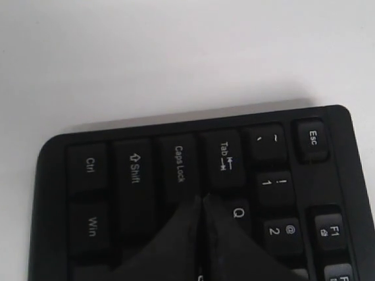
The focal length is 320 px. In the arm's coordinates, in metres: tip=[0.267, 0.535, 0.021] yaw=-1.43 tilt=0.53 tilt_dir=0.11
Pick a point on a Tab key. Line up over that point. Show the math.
Tab key: at (226, 156)
Spot straight below the gripper: (198, 229)
Offset right in the image ≈ 0.011 m
Offset up in the image ≈ 0.032 m
Image right, in the arm's axes = (cos(yaw), sin(yaw)) = (cos(-1.43), sin(-1.43)) = (0.140, -0.990)
Image up, in the arm's axes = (-sin(yaw), cos(yaw)) = (0.990, 0.140)
Move = offset right × image right + offset up × image up = 0.011 × (0.140, -0.990) + 0.032 × (0.990, 0.140) = (0.033, -0.006) m
Target = tip + move = (0.267, 0.535) + (0.033, -0.006) = (0.300, 0.529) m
Distance to move = √(0.033² + (-0.006)²) = 0.034 m
Already lined up (within 0.02 m)? 0.034 ≥ 0.02, so no
